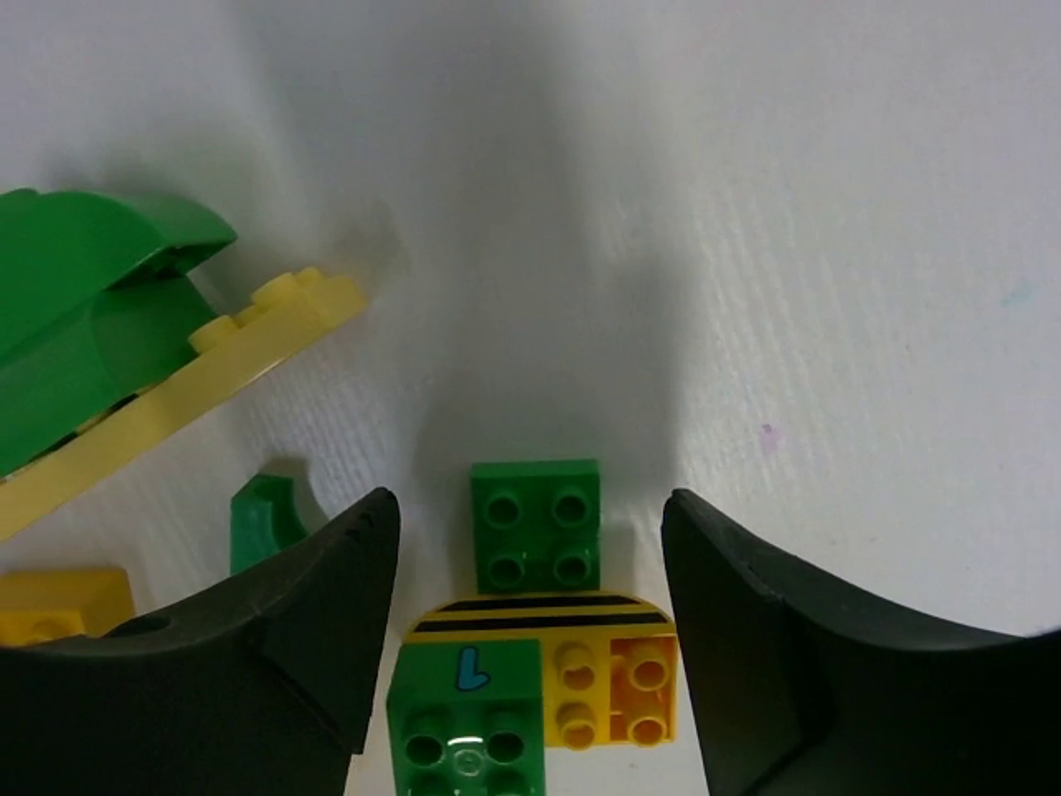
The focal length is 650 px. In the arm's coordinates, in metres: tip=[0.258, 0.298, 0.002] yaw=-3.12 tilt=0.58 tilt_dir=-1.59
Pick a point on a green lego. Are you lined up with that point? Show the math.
Green lego: at (466, 722)
Where the gripper would land: (529, 493)
Error right in the image ≈ -0.014 m
Error up in the image ≈ -0.034 m
Image right, in the arm's axes = (cos(yaw), sin(yaw)) = (cos(-3.12), sin(-3.12)) = (-1.000, -0.022)
Image up, in the arm's axes = (-sin(yaw), cos(yaw)) = (0.022, -1.000)
Move = error right × image right + error up × image up = -0.014 × (-1.000, -0.022) + (-0.034) × (0.022, -1.000) = (0.013, 0.034) m
Goal = tip + move = (0.258, 0.298) + (0.013, 0.034) = (0.271, 0.332) m
Distance to move = √(0.013² + 0.034²) = 0.036 m
Lined up (within 0.02 m)? 0.036 ≥ 0.02, so no
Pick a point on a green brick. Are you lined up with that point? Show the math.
Green brick: at (120, 344)
Where the gripper would land: (529, 493)
Error right in the image ≈ -0.074 m
Error up in the image ≈ 0.041 m
Image right, in the arm's axes = (cos(yaw), sin(yaw)) = (cos(-3.12), sin(-3.12)) = (-1.000, -0.022)
Image up, in the arm's axes = (-sin(yaw), cos(yaw)) = (0.022, -1.000)
Move = error right × image right + error up × image up = -0.074 × (-1.000, -0.022) + 0.041 × (0.022, -1.000) = (0.075, -0.039) m
Goal = tip + move = (0.258, 0.298) + (0.075, -0.039) = (0.333, 0.259) m
Distance to move = √(0.075² + (-0.039)²) = 0.085 m
Lined up (within 0.02 m)? 0.085 ≥ 0.02, so no
